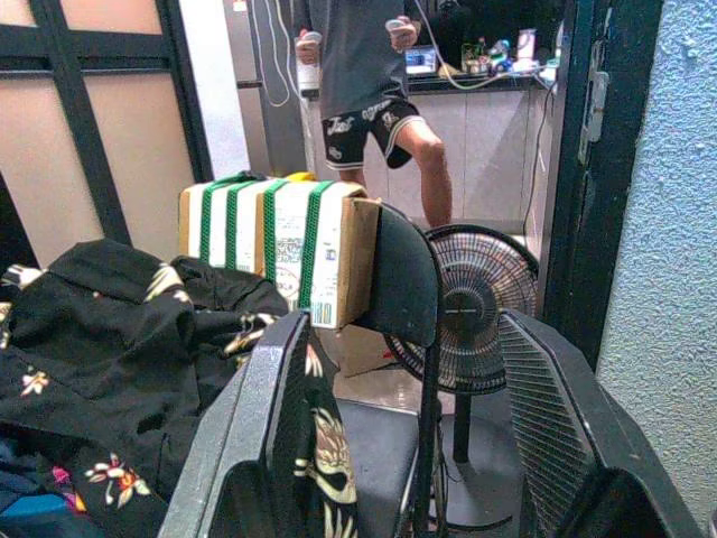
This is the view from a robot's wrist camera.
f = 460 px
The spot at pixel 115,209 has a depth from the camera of 101 cm.
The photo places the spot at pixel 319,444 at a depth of 37 cm.
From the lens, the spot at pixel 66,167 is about 91 cm away.
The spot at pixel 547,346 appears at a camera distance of 9 cm.
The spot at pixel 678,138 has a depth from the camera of 24 cm.
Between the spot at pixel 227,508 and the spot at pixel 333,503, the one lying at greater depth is the spot at pixel 333,503.
